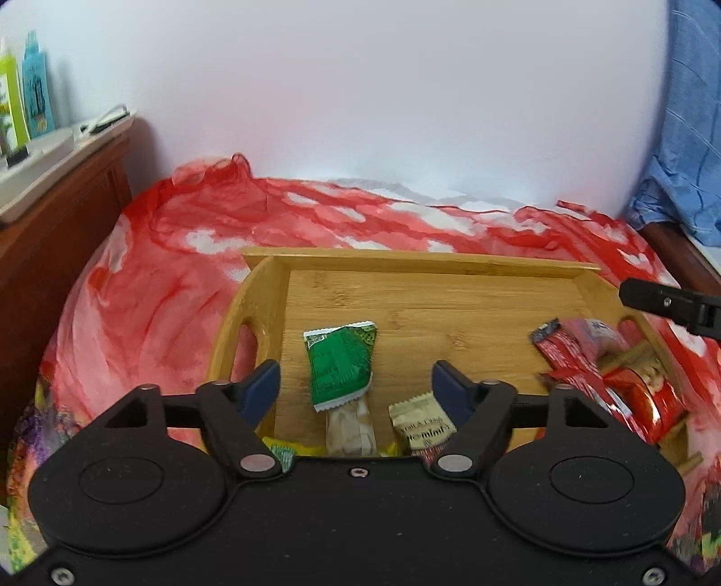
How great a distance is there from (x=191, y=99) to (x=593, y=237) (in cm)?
66.2

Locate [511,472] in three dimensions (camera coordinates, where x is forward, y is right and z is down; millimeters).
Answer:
(53, 30, 37)

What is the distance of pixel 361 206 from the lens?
40.8 cm

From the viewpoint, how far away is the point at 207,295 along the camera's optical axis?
27.0 centimetres

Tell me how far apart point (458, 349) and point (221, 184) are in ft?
1.31

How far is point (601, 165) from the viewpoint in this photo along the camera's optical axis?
19.73 inches

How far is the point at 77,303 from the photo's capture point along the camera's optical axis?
0.824 ft

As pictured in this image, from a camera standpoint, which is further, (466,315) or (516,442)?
(466,315)

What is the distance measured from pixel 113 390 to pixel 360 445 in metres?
0.18

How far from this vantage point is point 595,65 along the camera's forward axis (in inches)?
14.53

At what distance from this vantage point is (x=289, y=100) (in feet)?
1.40

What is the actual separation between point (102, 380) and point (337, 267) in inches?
8.74

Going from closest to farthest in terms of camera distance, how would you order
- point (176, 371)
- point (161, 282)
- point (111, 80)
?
point (176, 371), point (161, 282), point (111, 80)

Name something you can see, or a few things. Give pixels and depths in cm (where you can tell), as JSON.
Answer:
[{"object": "wooden cabinet", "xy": [50, 226]}, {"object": "pale packet", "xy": [349, 428], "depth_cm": 16.9}, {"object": "beige packet", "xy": [422, 424], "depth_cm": 18.4}, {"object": "bamboo tray", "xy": [406, 293], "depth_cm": 27.8}, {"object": "green snack packet", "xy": [340, 363], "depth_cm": 19.4}]

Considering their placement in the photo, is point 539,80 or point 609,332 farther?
point 539,80

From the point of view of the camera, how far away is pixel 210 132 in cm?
44.5

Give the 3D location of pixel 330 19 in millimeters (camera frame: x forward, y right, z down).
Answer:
(350, -38, -358)

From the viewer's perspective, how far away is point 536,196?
553 mm
